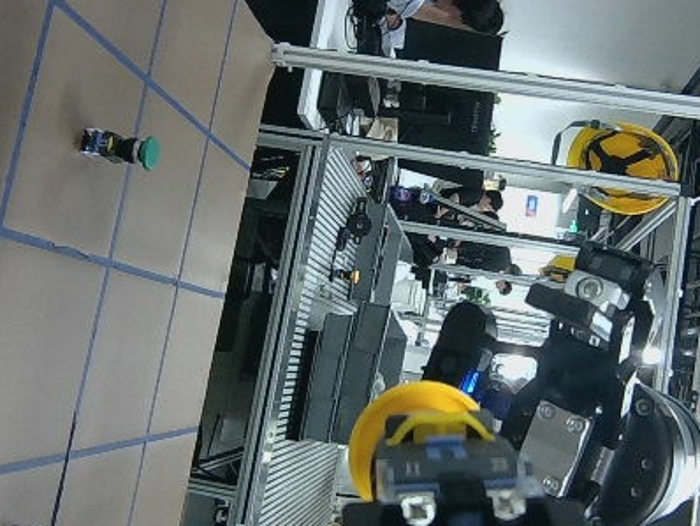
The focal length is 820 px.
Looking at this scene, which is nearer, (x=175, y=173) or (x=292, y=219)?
(x=175, y=173)

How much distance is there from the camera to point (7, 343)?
856mm

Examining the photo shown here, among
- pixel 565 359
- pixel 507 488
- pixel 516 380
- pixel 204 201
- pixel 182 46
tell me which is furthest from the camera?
pixel 204 201

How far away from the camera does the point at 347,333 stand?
2.375 m

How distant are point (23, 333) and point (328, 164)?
143.7 centimetres

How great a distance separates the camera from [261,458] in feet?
6.760

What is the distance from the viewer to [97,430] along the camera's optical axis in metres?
1.089

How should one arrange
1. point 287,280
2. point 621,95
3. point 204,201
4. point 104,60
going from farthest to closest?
point 287,280 > point 621,95 > point 204,201 > point 104,60

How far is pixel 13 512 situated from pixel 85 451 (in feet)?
0.505

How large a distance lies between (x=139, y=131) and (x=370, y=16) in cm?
175.6

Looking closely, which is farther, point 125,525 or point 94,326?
point 125,525

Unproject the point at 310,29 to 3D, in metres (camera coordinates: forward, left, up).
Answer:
(2.256, 0.108, 0.646)

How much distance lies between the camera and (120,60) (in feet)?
3.236

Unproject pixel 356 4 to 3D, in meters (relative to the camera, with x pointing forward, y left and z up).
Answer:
(2.632, -0.021, 0.836)

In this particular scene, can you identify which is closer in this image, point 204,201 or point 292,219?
point 204,201

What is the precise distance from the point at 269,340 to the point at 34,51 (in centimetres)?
139.5

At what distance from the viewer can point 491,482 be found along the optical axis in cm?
14.8

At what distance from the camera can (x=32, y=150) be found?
842 millimetres

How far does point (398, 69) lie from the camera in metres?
1.576

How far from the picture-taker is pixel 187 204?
1.261 meters

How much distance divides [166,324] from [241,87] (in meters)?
0.436

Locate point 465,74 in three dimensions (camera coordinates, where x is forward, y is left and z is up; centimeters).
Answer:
(157.5, -22.4, 36.7)

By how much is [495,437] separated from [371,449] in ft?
0.121
